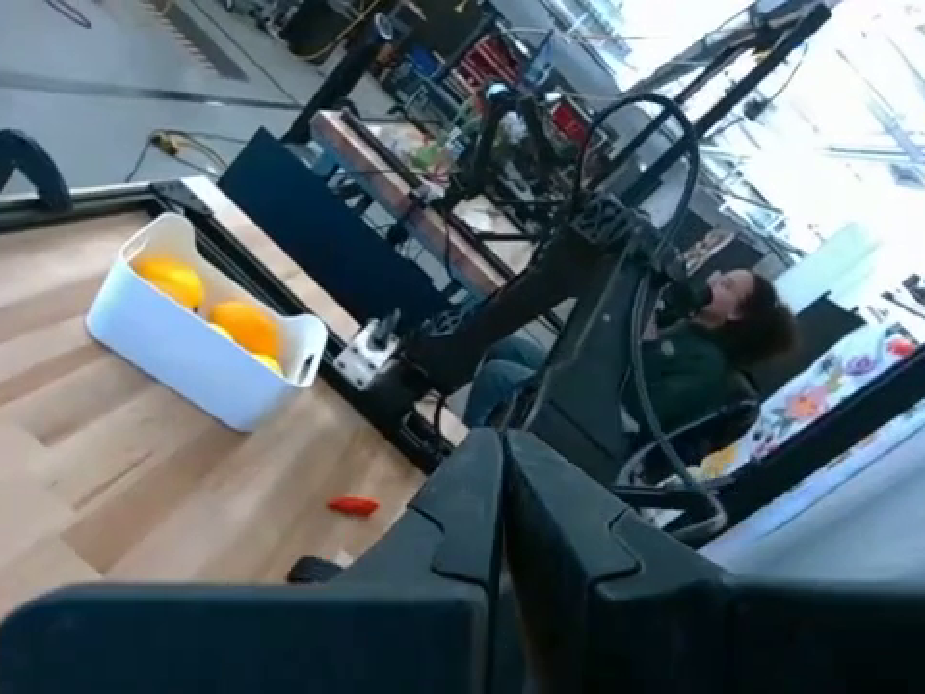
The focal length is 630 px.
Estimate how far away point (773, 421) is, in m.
3.42
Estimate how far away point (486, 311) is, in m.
0.65
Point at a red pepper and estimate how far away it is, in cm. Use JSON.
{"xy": [349, 504], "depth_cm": 61.5}
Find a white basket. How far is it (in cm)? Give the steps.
Pixel: (151, 330)
Endpoints: (116, 262), (299, 388)
Span in the image = √((299 − 116)² + (388 − 262)²) = 222 px
Actual span ≈ 17.8 cm
Distance = focal length × actual span ÷ span in the image = 630 × 17.8 ÷ 222 = 50.5 cm
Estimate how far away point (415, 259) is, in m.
1.78
